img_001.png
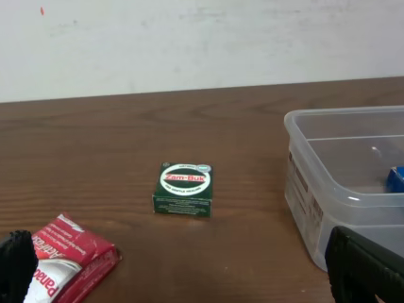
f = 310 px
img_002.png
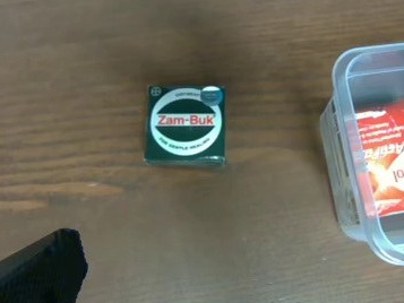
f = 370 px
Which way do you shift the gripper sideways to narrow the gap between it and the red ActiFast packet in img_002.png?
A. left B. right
B. right
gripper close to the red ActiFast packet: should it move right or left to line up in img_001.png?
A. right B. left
B. left
